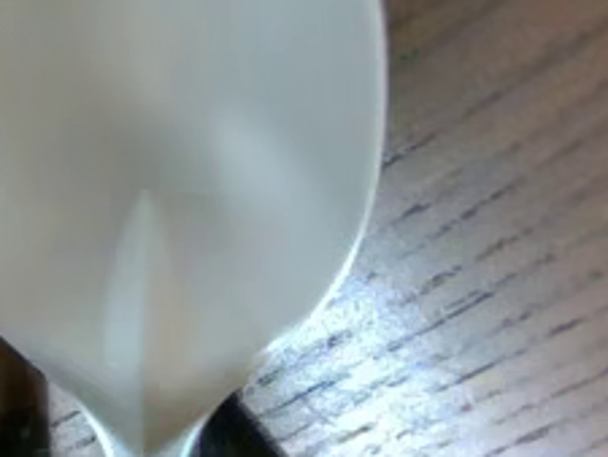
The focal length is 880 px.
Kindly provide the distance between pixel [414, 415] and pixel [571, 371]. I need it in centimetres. ~1.7 cm.
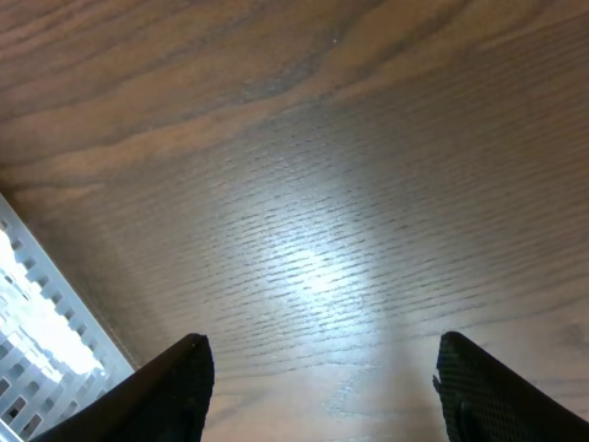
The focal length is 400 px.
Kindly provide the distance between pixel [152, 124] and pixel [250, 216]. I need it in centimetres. ~7.3 cm.
